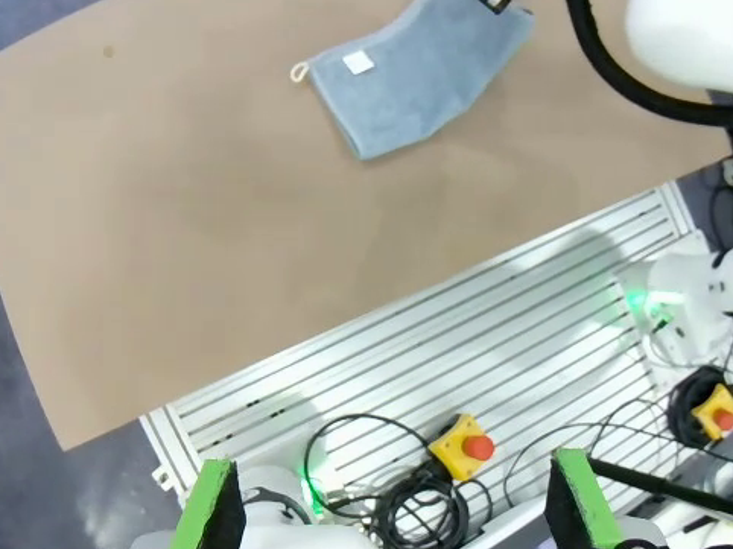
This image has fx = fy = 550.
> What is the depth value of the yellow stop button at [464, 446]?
77.9 centimeters.
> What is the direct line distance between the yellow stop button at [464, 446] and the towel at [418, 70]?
55.6 centimeters.
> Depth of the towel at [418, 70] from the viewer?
76.7 centimeters.
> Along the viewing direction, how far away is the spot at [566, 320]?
90.5 centimeters.
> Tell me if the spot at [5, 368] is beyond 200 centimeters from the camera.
No.
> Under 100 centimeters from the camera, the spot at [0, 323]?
No.
